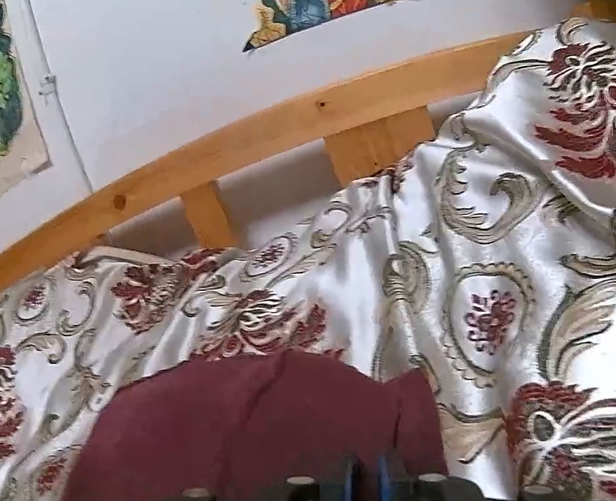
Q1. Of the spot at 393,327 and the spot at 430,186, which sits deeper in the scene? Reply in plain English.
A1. The spot at 430,186 is the farther one.

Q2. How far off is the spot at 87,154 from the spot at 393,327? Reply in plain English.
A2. Around 0.567 m.

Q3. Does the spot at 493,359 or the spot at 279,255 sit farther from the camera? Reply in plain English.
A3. Probably the spot at 279,255.

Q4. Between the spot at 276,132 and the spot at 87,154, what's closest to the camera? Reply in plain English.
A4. The spot at 276,132 sits closer.

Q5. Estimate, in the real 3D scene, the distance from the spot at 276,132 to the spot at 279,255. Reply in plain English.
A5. The distance is about 0.146 m.

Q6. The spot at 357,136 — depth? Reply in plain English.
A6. It's about 0.511 m away.

